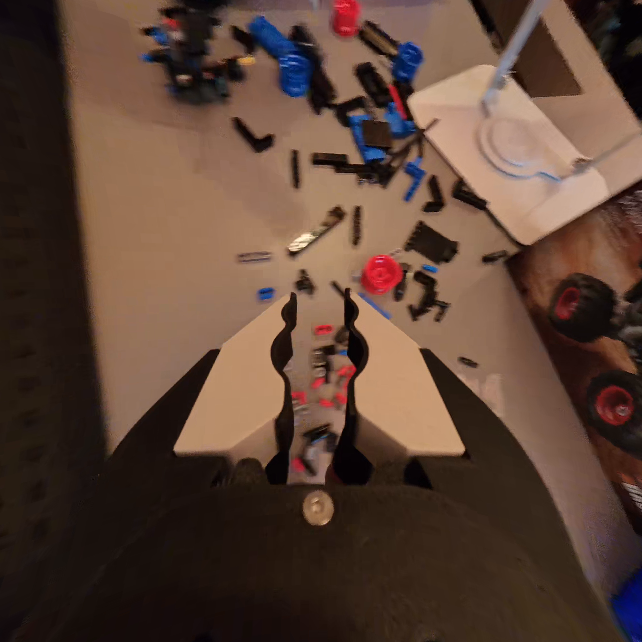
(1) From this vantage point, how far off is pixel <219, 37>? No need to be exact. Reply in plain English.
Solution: Seen from the camera, pixel <219, 37> lies at a depth of 29 cm.
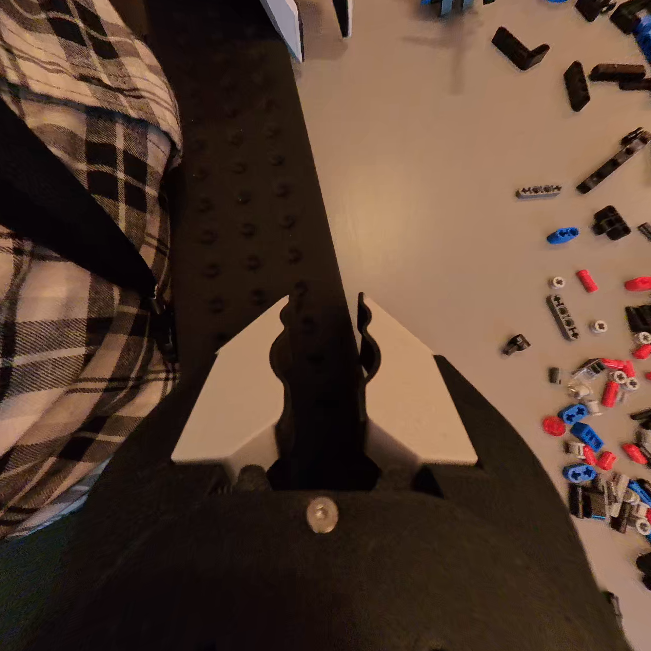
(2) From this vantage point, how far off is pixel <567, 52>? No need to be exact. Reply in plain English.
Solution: Seen from the camera, pixel <567, 52> lies at a depth of 22 cm.
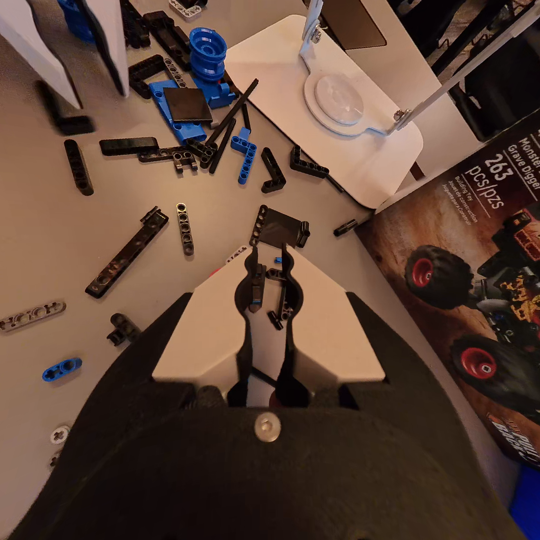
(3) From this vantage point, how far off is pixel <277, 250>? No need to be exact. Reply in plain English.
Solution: Seen from the camera, pixel <277, 250> lies at a depth of 20 cm.
